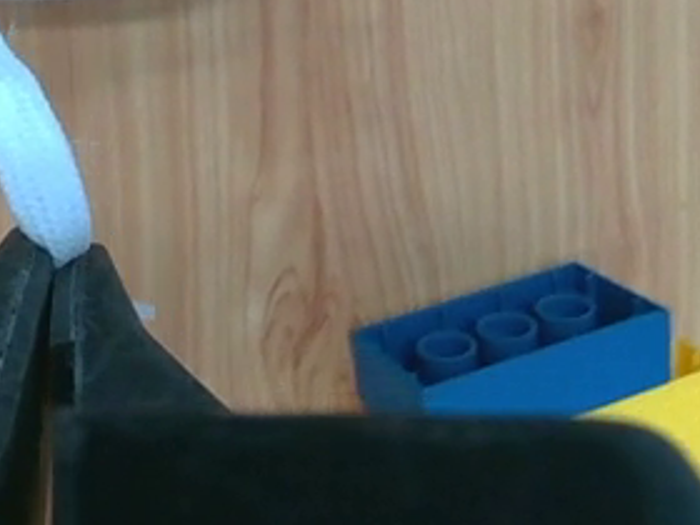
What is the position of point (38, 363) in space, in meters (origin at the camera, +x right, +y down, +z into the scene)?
(-0.029, 0.010, 0.100)

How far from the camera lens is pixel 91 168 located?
230 mm

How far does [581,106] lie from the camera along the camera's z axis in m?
0.285

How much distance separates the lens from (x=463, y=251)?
0.278m

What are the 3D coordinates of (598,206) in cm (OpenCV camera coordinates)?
(6.1, -1.5, 29.3)

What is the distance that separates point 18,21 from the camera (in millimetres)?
215

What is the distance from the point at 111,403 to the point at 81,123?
0.151 m

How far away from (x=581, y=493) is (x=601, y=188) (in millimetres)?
264

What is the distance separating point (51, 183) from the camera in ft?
0.434

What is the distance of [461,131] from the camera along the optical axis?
0.887 ft

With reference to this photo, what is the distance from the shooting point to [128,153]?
233mm

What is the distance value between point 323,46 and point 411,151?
0.034 m

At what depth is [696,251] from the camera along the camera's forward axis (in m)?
0.311

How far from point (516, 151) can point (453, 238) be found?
0.027 m

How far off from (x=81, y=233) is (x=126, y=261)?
0.104 m

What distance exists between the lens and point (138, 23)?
8.97 inches

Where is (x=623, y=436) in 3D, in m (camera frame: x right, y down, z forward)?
(0.008, 0.005, 0.039)

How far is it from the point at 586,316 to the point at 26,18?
0.145 m
